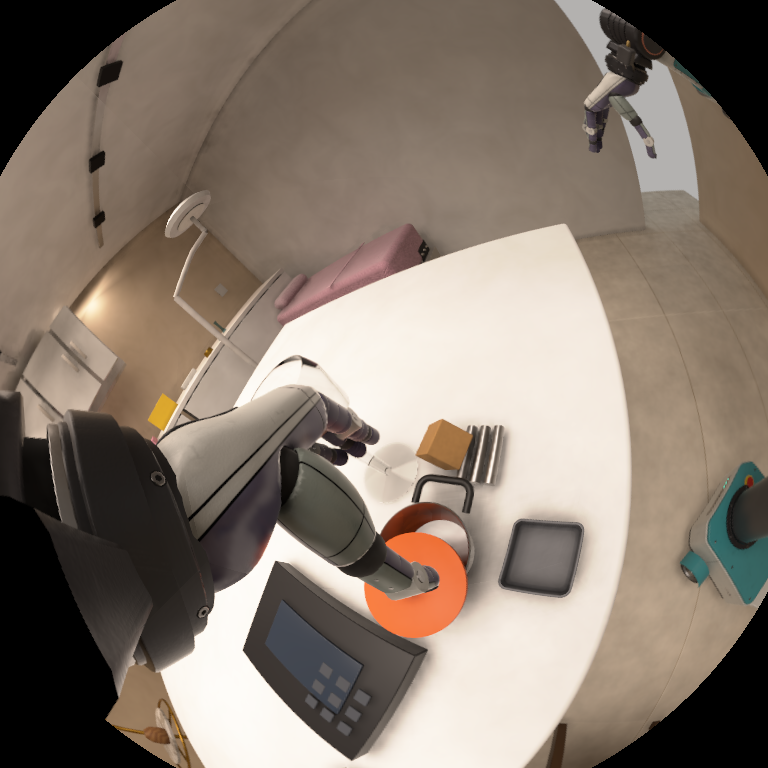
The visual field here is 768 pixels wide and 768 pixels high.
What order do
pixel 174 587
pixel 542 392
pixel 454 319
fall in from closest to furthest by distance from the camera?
pixel 174 587 → pixel 542 392 → pixel 454 319

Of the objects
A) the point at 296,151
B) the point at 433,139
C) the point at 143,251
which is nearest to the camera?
the point at 433,139

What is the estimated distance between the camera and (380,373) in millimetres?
580

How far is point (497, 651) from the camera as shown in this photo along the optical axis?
0.160 metres

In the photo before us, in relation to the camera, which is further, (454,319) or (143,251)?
(143,251)

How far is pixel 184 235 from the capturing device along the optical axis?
7.439ft

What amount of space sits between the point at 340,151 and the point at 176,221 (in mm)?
1331

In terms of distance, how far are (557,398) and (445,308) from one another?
0.349 m

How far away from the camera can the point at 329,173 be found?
66.36 inches

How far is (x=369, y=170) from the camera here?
5.243 feet

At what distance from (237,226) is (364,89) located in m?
2.142

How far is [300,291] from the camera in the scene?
8.013 feet

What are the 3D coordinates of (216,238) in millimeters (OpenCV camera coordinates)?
(-2220, -1928, 2620)

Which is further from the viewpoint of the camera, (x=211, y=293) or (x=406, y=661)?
(x=211, y=293)

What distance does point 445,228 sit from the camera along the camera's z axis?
1.873m

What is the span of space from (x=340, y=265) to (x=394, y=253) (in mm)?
702

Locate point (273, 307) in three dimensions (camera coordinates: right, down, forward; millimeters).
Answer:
(-1094, -757, 2375)

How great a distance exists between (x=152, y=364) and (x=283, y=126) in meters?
2.669

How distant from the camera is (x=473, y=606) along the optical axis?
21.4 centimetres

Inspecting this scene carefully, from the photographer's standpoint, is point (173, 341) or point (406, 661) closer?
point (406, 661)

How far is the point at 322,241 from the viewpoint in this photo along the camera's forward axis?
2.363 meters

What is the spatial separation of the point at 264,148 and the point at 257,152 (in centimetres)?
9.8

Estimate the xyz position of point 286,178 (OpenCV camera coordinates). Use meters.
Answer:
(-0.895, -1.887, 1.783)
